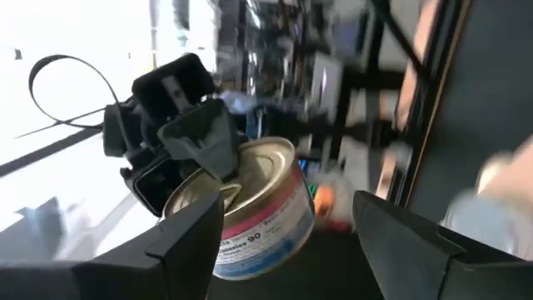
If I wanted my jaws lined up with the tin at pixel x=258, y=207, how far would I slide sideways, in centimeters? Answer in a sentence.
Seen from the wrist camera, the tin at pixel x=258, y=207 is offset from the fingertips by 1.5 centimetres left.
If the end effector travels 3 centimetres straight along where it's pointed, does it stop short of the tin at pixel x=258, y=207? Yes or no?
no
